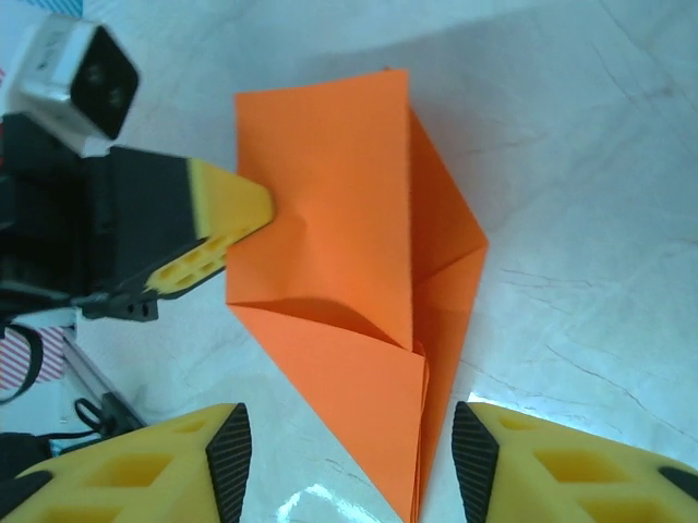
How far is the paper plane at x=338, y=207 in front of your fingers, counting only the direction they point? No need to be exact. 10 cm
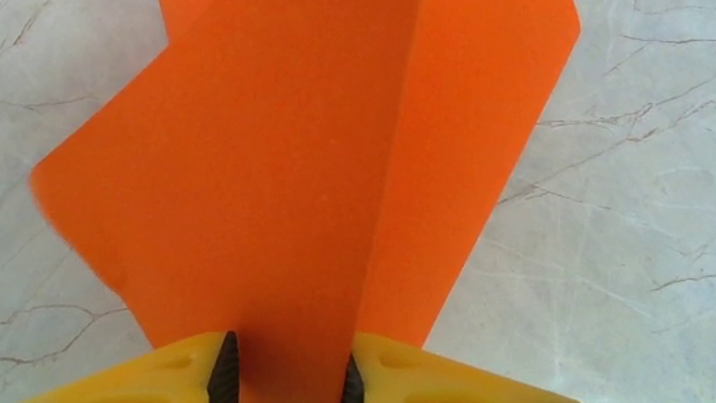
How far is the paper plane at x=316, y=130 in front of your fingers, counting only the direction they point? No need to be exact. 1 cm
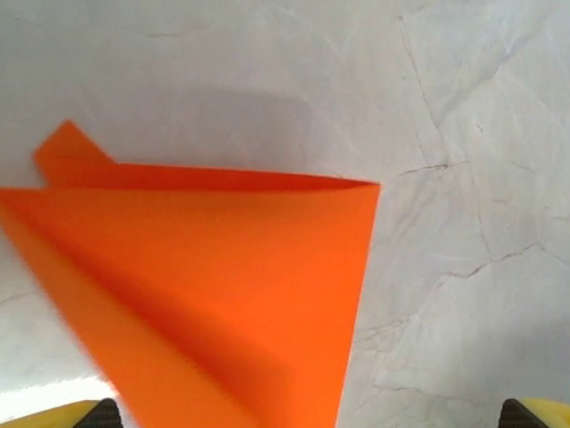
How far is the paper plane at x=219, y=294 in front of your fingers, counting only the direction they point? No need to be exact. 6 cm
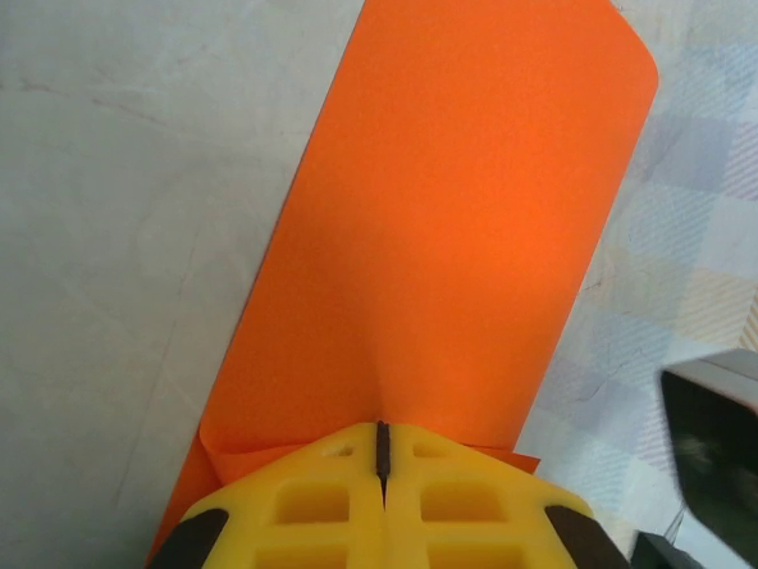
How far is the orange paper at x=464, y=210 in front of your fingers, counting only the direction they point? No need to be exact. 2 cm
